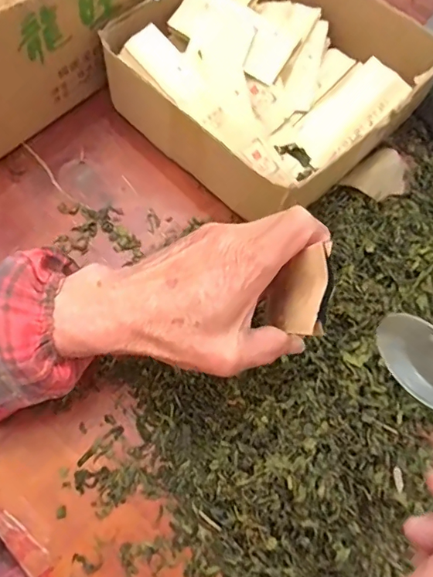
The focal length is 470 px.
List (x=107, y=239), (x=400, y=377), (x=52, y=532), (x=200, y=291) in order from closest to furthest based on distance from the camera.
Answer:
(x=400, y=377) → (x=200, y=291) → (x=52, y=532) → (x=107, y=239)

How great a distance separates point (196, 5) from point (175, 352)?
0.32m

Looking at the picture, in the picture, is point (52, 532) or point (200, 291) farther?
point (52, 532)

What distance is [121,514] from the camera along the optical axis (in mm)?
332

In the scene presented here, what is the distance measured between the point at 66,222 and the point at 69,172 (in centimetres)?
5.3

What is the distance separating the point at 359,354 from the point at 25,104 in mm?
339

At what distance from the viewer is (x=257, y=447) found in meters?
0.33

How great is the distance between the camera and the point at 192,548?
327mm

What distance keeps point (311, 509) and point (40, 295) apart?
0.737 feet

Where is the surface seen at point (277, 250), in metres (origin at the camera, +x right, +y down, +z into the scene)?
(0.035, -0.022, 0.274)

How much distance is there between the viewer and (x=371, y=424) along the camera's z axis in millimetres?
338

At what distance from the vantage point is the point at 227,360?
281 millimetres

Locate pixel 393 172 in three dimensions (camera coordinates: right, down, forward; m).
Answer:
(0.158, -0.104, 0.425)

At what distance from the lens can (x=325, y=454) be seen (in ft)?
1.06

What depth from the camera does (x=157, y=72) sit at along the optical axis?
0.39m

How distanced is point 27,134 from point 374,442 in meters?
0.39

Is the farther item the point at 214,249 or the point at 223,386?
the point at 223,386

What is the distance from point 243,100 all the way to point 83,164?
0.16 meters

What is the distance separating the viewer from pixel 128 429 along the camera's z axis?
1.155 feet

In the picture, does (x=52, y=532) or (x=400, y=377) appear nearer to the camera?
(x=400, y=377)

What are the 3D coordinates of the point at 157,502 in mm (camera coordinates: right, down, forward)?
(-42, 150, 336)

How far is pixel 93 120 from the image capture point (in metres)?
0.45

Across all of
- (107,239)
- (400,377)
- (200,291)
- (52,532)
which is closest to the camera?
(400,377)
